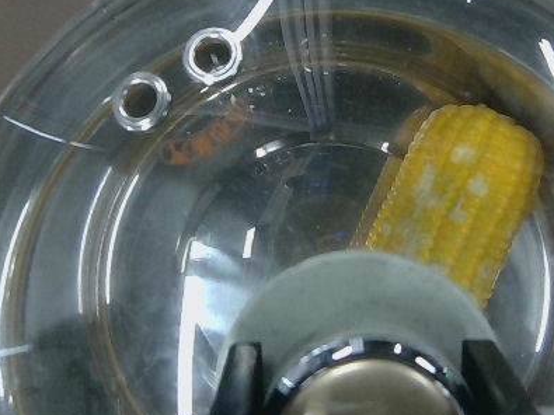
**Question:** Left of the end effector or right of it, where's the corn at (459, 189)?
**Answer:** right

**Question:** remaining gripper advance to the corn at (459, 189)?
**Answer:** 75 millimetres

